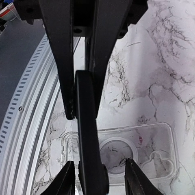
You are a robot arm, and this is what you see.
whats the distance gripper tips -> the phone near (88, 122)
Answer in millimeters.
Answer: It measures 46mm.
